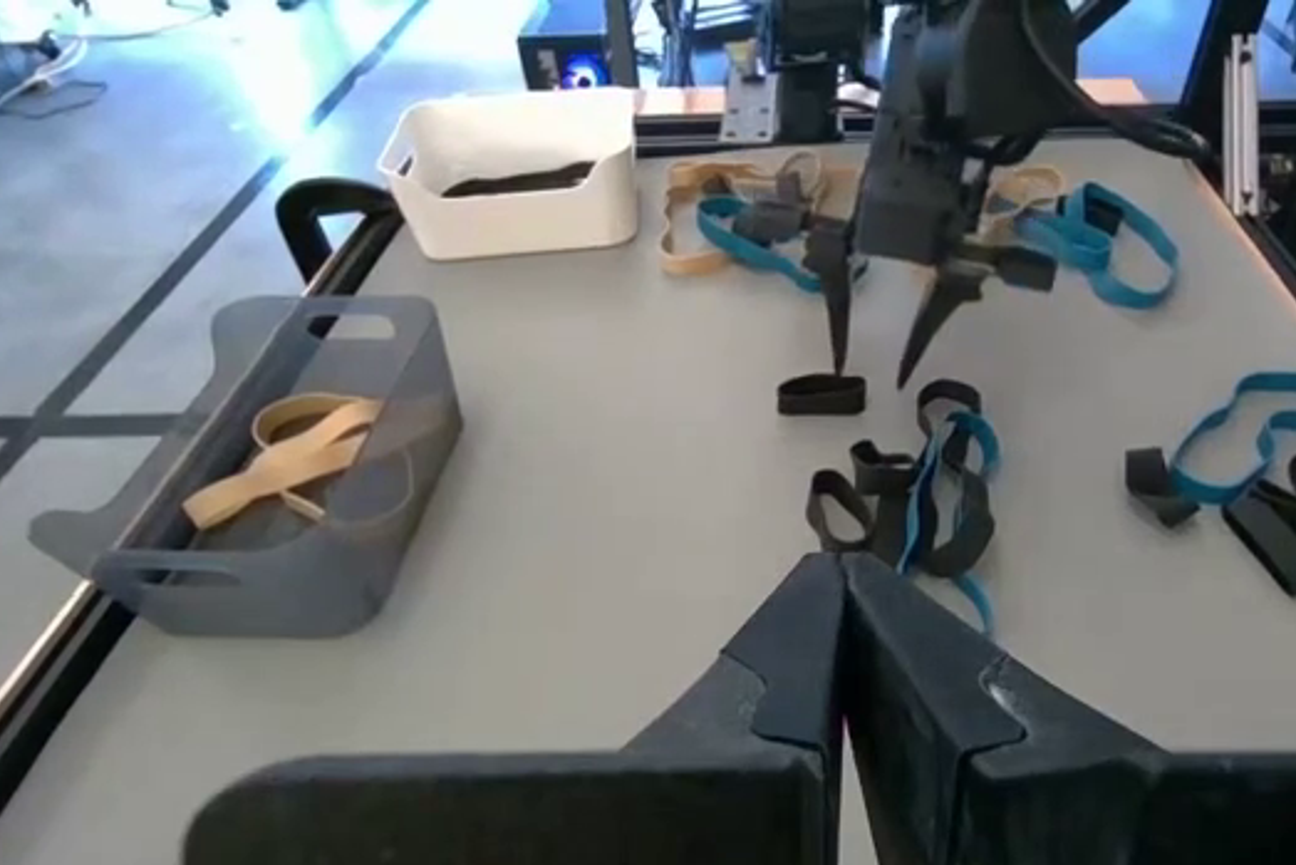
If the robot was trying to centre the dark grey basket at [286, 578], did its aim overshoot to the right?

yes

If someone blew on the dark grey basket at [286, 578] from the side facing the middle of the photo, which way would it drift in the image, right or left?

left

